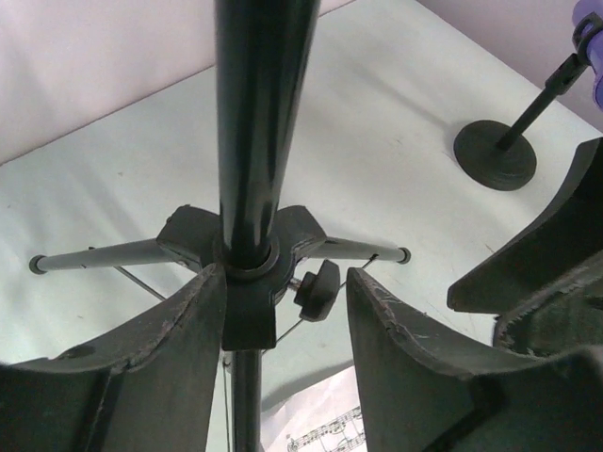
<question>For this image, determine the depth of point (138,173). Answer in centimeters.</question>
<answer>46.3</answer>
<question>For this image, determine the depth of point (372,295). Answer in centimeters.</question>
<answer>11.2</answer>
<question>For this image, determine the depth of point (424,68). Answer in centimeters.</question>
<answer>63.8</answer>
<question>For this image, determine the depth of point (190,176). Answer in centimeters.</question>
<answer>47.3</answer>
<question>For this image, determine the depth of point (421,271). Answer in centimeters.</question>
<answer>46.3</answer>
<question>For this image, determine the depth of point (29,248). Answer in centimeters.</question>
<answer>40.1</answer>
